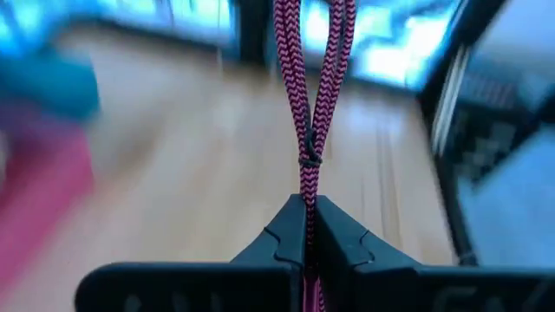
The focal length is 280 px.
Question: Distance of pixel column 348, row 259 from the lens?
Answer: 2.4 in

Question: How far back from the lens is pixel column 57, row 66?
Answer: 15.7 in

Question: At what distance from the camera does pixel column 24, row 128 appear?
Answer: 13.3 in

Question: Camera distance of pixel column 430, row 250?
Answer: 13.6 in

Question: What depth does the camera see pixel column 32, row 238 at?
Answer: 11.4 in

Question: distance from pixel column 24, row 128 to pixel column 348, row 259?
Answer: 17.0 in

